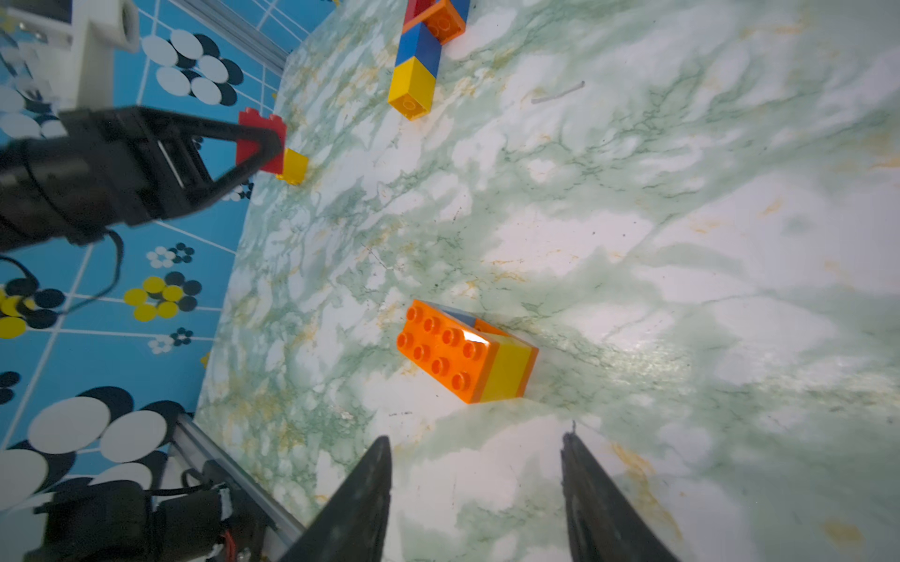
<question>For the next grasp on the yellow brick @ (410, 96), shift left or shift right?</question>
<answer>left</answer>
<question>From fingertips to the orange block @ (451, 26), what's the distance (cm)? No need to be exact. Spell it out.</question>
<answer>thirty-six centimetres</answer>
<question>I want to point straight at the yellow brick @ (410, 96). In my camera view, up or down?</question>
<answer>up</answer>
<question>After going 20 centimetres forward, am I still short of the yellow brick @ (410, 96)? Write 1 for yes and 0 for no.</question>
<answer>1</answer>
